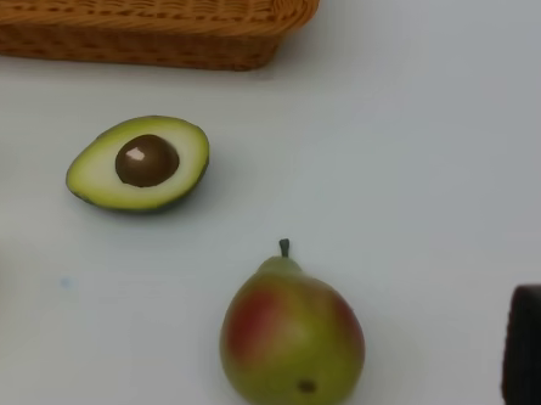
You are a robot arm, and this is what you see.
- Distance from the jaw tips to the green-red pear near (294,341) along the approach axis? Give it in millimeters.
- 185 mm
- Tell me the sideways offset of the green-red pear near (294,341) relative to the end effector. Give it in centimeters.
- 4.3 cm to the right
